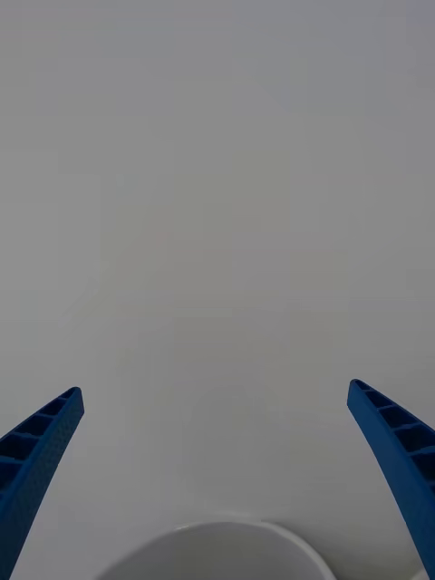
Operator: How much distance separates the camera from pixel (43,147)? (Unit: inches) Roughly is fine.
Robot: 14 in.
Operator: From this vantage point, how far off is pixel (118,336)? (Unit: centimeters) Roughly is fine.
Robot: 33 cm.
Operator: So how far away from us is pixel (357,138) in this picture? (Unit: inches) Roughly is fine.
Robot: 10 in.
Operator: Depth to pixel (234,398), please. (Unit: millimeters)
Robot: 287 mm.
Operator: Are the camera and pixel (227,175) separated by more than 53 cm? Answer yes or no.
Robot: No.
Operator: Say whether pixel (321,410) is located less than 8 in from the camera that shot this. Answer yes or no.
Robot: No.
